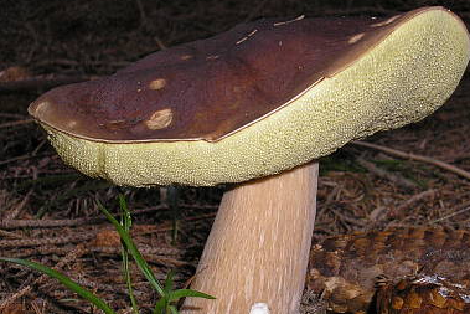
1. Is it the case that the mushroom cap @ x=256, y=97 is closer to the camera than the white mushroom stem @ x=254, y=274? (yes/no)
Yes
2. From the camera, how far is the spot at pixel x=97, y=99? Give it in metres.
Maybe 0.228 metres.
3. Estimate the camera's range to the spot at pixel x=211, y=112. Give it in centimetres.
I'd say 20.8 centimetres.
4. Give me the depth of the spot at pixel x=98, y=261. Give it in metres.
That's 0.321 metres.
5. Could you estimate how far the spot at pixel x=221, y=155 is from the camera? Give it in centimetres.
I'd say 20.7 centimetres.
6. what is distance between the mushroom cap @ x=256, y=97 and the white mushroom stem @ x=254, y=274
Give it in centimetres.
7.4 centimetres
